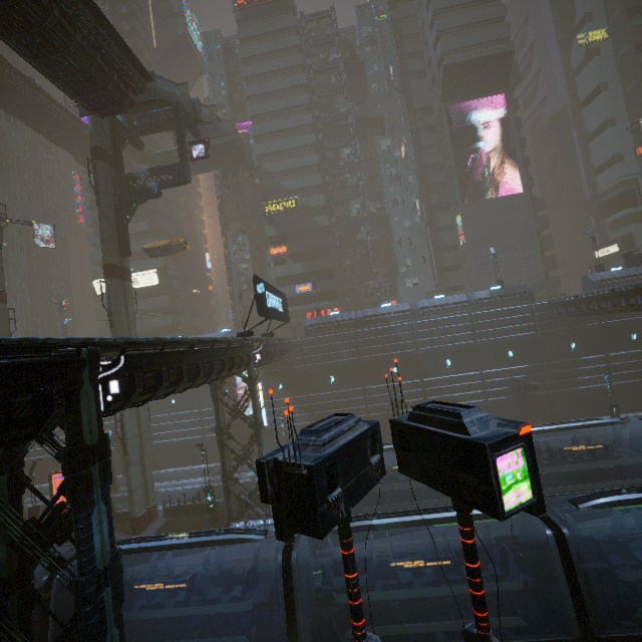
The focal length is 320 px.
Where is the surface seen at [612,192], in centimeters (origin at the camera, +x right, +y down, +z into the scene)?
(4837, -2140, 5328)

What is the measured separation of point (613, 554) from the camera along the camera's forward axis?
9.85 m

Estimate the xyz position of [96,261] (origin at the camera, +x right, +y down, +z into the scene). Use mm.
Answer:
(-34835, -9274, 49875)

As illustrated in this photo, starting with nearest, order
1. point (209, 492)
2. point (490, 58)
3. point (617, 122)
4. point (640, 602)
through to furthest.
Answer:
point (640, 602)
point (209, 492)
point (490, 58)
point (617, 122)

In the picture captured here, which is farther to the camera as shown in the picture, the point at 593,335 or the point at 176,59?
the point at 176,59

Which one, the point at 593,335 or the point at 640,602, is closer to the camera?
the point at 640,602

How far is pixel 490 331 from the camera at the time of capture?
1288 inches

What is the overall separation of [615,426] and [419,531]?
2266 cm

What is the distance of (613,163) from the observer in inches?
2045

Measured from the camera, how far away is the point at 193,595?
1144 cm

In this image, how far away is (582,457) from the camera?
16078 mm

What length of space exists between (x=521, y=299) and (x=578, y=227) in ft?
141

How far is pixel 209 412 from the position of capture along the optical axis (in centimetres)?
3503

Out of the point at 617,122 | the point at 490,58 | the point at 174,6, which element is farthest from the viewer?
the point at 174,6

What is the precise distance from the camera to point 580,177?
193 ft

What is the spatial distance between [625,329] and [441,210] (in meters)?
26.8

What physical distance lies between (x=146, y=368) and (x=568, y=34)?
279 ft

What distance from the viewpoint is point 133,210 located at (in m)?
24.7

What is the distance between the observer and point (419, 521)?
10.5 metres

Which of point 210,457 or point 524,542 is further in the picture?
point 210,457

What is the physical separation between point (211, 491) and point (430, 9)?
62.9 m

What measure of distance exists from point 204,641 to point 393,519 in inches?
279

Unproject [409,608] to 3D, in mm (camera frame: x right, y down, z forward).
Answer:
(3083, 9981, 11148)
